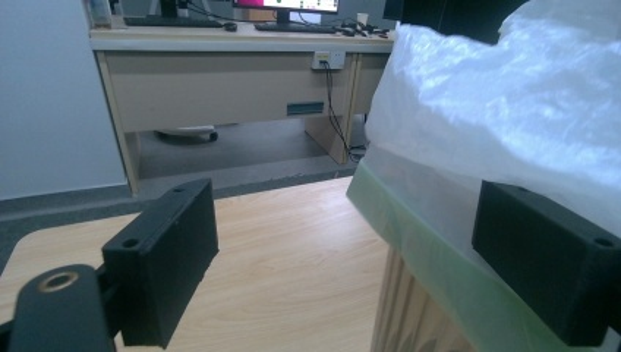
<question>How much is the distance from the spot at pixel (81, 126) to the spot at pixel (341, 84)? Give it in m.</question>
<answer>1.19</answer>
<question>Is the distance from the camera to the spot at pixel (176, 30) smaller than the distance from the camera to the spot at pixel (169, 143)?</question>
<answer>Yes.</answer>
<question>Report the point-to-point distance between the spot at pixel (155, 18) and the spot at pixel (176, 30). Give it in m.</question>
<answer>0.25</answer>
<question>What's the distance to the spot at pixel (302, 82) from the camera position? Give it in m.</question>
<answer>1.58</answer>
